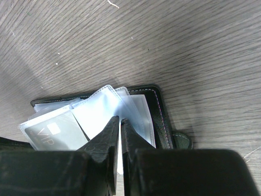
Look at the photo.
aim check on the grey card near column 52, row 132, tolerance 4cm
Yes or no?
=> no
Tell me the distance from the camera to the grey card near column 52, row 132. [cm] Digits only.
=> 17.9
